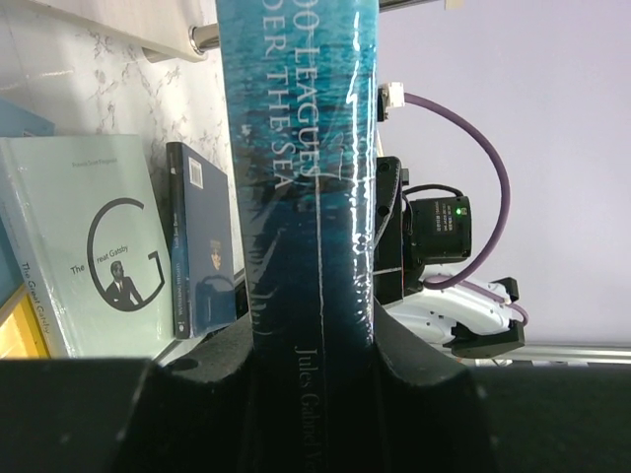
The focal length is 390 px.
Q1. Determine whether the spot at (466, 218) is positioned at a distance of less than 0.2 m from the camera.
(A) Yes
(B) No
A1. B

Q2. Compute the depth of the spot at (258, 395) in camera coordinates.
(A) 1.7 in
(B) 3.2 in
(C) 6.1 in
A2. B

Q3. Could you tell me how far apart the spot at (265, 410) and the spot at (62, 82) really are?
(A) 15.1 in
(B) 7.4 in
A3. A

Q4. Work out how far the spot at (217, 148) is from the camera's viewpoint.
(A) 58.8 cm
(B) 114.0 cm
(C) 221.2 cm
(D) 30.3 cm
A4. A

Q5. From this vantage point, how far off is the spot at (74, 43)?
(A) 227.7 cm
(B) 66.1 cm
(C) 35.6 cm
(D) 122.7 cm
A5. C

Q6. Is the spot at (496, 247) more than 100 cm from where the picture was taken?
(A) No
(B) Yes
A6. A

